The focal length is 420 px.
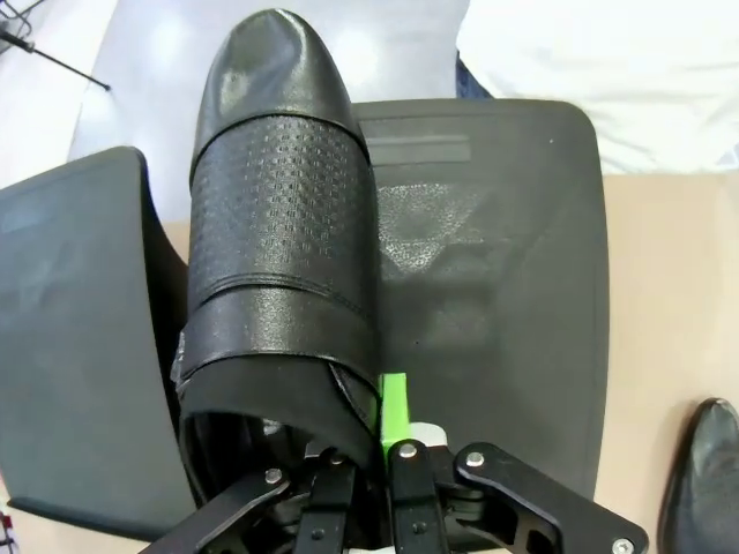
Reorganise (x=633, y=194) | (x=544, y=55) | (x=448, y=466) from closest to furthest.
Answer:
1. (x=448, y=466)
2. (x=633, y=194)
3. (x=544, y=55)

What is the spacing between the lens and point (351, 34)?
119.3cm

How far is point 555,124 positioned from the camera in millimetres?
196

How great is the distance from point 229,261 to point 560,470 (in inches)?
8.06

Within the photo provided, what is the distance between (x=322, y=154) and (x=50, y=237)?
19.7cm

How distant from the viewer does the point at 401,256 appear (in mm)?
203

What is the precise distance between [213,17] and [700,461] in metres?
1.97

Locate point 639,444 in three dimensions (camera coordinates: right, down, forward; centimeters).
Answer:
(21.2, 12.7, 26.8)

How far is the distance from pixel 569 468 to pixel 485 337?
0.314 ft

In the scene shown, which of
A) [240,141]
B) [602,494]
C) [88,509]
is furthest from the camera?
[602,494]

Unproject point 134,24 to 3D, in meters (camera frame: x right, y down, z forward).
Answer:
(-1.119, -1.231, 1.496)

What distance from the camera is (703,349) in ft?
0.91

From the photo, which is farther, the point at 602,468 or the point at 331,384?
the point at 602,468

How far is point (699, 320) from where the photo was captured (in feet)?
0.93

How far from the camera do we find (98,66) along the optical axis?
1468 millimetres

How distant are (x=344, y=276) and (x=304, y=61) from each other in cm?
8.9

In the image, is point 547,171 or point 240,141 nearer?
point 240,141

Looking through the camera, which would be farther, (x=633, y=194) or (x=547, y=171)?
(x=633, y=194)

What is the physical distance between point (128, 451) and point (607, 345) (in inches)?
11.23

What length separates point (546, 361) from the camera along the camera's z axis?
0.20m

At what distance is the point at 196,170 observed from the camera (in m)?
0.15

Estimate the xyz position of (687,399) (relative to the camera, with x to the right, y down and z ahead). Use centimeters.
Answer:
(26.4, 9.6, 27.1)

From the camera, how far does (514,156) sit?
7.80 inches
